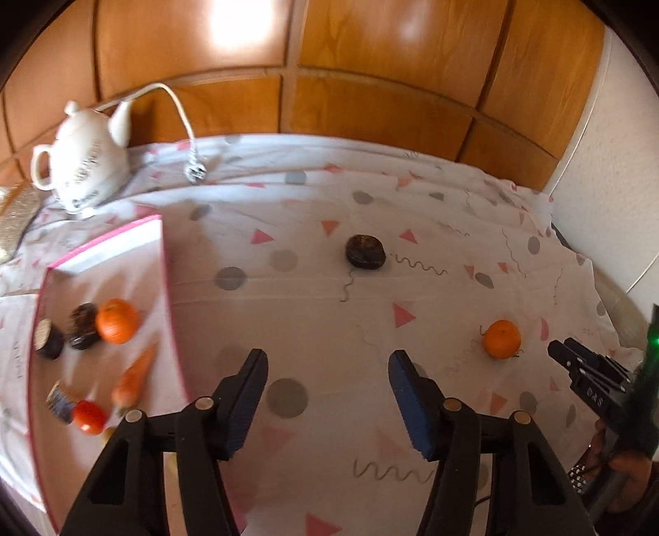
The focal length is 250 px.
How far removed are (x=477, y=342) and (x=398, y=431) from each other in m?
0.130

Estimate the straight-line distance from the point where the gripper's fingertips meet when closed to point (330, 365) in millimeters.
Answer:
68

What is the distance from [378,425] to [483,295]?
0.210 meters

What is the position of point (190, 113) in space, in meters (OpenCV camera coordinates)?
(-0.244, -0.311, 0.325)

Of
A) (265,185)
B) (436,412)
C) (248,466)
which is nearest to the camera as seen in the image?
(436,412)

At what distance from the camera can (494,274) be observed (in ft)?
0.980

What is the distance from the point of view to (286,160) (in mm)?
370

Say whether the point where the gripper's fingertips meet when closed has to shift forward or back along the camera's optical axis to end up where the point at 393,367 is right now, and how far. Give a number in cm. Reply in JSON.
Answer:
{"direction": "back", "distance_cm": 2.6}

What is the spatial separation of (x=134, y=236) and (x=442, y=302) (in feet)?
1.151

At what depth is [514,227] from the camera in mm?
334

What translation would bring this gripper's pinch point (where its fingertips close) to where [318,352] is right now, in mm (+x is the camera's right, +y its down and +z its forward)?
(-6, 17, 68)

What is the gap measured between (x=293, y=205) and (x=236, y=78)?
27.1 centimetres

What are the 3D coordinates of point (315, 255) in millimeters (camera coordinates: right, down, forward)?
(-12, -33, 263)

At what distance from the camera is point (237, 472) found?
0.427 feet

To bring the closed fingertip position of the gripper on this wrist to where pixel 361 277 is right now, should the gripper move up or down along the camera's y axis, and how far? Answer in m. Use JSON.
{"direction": "up", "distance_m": 0.044}

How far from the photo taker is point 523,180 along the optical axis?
1.647 ft

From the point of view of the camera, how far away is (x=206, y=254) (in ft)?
0.785

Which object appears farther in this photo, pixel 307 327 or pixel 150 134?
pixel 150 134

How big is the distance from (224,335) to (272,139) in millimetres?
357

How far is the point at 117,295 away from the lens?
7.52 inches

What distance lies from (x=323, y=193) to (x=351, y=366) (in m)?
0.235

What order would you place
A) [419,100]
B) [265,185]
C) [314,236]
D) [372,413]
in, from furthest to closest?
[419,100] → [265,185] → [314,236] → [372,413]

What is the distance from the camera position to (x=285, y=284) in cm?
23.3

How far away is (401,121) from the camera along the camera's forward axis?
1.303 ft

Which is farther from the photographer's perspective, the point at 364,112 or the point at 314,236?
the point at 364,112

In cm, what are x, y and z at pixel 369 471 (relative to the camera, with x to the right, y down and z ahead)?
(3.0, 13.1, 14.4)

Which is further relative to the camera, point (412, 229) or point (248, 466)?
point (412, 229)
